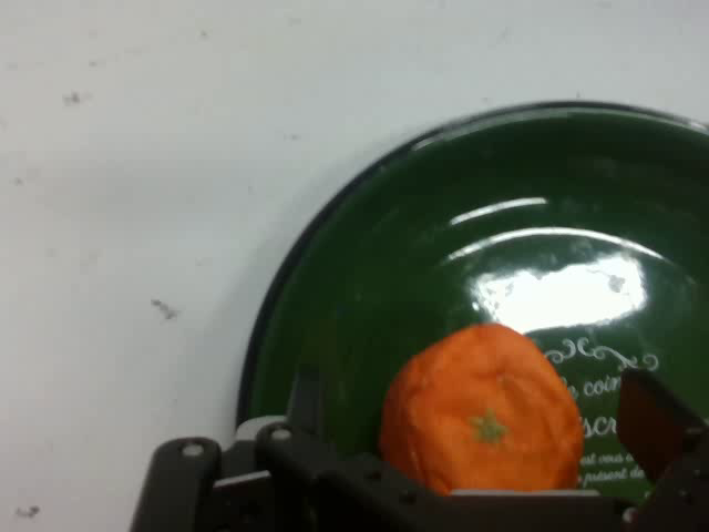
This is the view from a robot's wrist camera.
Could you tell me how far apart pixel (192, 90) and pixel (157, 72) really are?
1.8 cm
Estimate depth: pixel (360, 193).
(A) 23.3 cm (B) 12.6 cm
A
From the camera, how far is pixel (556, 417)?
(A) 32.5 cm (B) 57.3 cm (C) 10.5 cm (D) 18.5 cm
D
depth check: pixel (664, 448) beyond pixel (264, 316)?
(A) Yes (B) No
B
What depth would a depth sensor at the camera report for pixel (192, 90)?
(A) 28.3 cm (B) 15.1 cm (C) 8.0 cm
A
